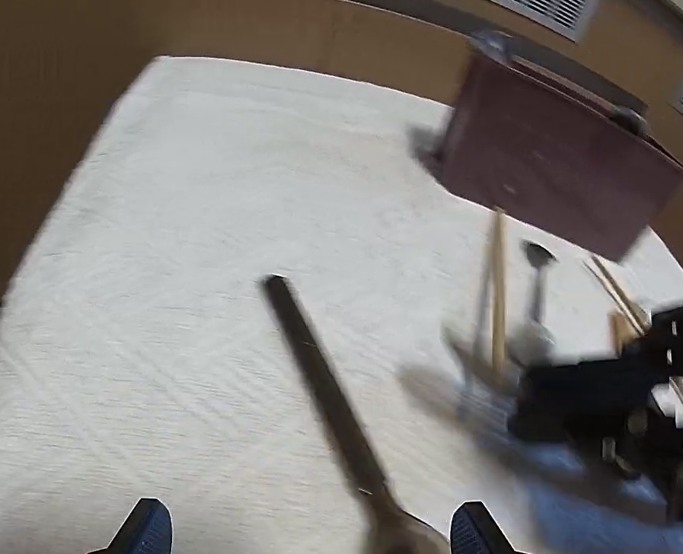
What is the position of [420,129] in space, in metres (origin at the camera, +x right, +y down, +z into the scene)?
(0.075, -0.142, 0.428)

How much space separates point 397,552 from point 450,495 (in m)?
0.033

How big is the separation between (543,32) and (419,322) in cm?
47.8

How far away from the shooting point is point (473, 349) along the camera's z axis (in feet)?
0.699

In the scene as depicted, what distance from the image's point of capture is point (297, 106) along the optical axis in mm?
390

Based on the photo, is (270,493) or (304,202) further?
(304,202)

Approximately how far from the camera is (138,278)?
0.190 meters

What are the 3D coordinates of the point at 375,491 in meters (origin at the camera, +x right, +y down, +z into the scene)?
(0.012, 0.071, 0.145)

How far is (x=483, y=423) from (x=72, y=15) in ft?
1.821

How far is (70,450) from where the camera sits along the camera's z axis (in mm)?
125

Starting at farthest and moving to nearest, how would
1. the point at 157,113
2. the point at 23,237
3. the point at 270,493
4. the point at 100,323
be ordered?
the point at 23,237 → the point at 157,113 → the point at 100,323 → the point at 270,493

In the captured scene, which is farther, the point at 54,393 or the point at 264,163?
the point at 264,163

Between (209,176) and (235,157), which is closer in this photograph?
(209,176)

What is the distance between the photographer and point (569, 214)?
33.3cm

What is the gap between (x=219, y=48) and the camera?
473 mm

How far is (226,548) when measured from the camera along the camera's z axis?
0.385ft

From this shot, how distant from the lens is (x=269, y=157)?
11.86 inches

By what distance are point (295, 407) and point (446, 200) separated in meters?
0.211

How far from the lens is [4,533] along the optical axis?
97mm

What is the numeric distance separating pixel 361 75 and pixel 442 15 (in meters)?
0.124

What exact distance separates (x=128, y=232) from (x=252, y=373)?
0.333 feet

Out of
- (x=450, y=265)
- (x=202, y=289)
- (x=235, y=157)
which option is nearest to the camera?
(x=202, y=289)

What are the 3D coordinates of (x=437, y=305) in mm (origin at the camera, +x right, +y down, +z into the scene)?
(48, 13, 230)
